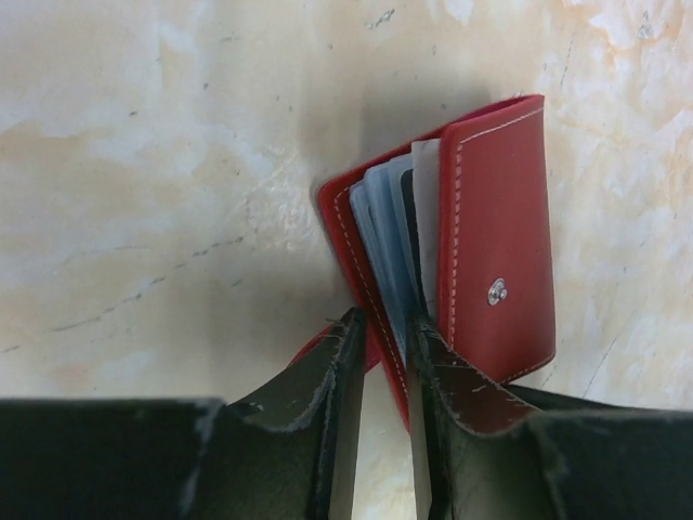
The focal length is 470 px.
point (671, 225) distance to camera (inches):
9.6
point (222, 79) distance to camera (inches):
4.7
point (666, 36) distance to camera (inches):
8.2
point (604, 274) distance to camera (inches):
8.7
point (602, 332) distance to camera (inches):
9.0
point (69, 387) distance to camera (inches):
4.6
